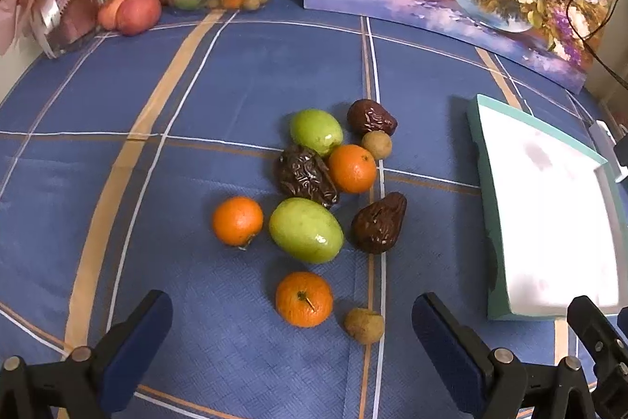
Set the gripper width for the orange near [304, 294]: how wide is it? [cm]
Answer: 3.5 cm
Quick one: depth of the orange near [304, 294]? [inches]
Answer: 6.6 in
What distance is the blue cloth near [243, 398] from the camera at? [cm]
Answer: 15.9 cm
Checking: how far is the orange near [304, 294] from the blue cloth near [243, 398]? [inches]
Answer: 3.3 in
